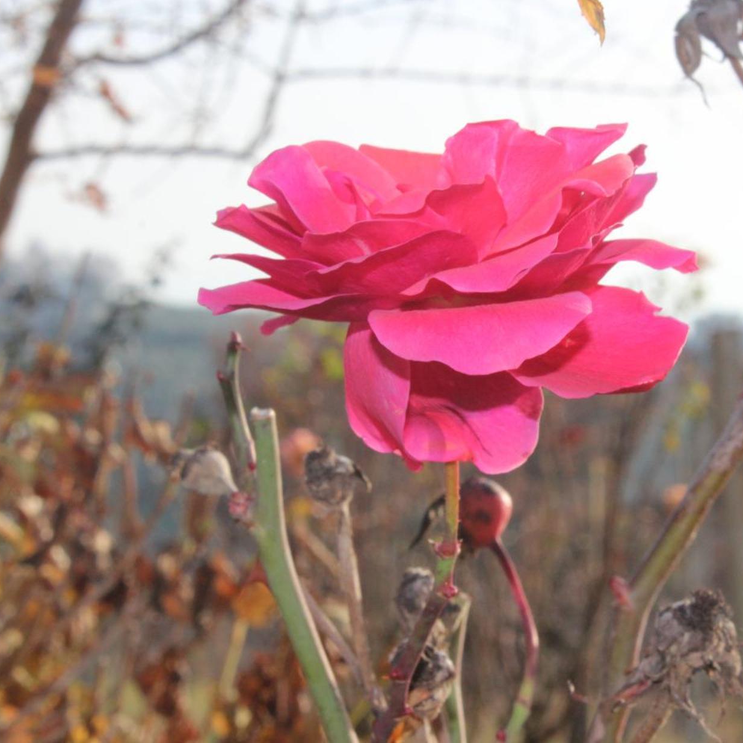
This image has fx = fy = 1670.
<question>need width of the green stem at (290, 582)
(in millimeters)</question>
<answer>6 mm</answer>
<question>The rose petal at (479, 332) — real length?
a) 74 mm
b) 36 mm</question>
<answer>b</answer>
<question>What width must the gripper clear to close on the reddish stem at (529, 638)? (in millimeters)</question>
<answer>3 mm</answer>
